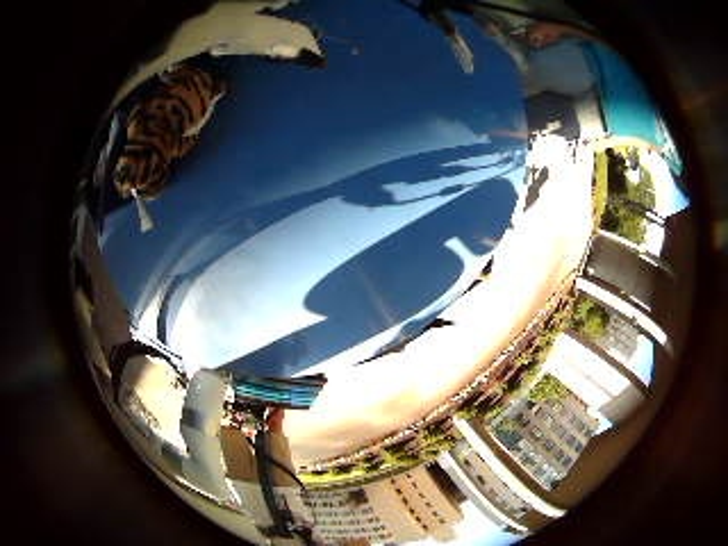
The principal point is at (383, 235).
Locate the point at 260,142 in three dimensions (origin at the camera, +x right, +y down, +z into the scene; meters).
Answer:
(-0.133, -0.123, 0.143)

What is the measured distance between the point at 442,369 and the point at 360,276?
8.418ft

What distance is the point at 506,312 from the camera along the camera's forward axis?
2319mm

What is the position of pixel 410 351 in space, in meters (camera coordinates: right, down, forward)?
(0.314, 1.006, 1.595)

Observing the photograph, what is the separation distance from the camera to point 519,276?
2.158m

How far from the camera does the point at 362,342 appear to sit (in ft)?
0.959

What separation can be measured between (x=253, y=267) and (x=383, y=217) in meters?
0.181

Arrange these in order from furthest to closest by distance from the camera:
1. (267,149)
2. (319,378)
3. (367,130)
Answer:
(319,378) > (367,130) > (267,149)

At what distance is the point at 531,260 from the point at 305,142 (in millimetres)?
3289

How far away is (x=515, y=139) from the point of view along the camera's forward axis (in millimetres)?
283

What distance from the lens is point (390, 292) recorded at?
27.5 centimetres

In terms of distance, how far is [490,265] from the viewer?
1125 mm

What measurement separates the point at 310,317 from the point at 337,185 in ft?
0.622

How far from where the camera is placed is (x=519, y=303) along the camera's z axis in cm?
250.4

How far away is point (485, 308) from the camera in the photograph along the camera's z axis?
1.943m

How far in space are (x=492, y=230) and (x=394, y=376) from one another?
6.353 ft

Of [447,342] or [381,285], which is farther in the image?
[447,342]

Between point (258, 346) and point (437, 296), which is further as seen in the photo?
point (437, 296)

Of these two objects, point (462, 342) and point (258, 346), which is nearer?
point (258, 346)

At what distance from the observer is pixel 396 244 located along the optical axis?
251 mm

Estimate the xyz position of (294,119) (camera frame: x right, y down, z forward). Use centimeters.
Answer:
(-9.6, -15.1, 14.9)

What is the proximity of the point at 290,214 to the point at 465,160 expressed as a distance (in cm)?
28.2

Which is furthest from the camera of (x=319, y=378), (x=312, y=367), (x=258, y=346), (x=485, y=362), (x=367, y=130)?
(x=485, y=362)
